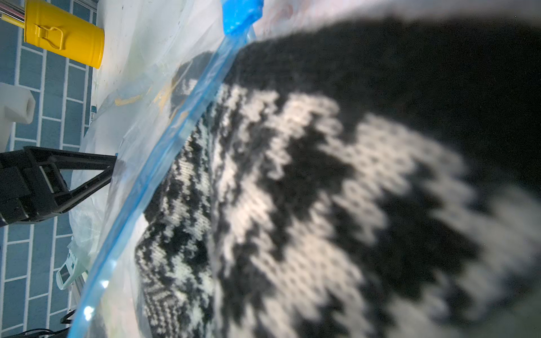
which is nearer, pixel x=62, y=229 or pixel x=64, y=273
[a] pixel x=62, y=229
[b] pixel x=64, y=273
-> [b] pixel x=64, y=273
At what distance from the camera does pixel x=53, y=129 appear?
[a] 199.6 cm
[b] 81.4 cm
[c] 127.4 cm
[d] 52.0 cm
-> [d] 52.0 cm
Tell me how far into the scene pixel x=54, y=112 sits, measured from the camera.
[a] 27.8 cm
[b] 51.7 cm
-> [b] 51.7 cm
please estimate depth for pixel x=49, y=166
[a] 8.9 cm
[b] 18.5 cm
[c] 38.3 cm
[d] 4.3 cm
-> [b] 18.5 cm
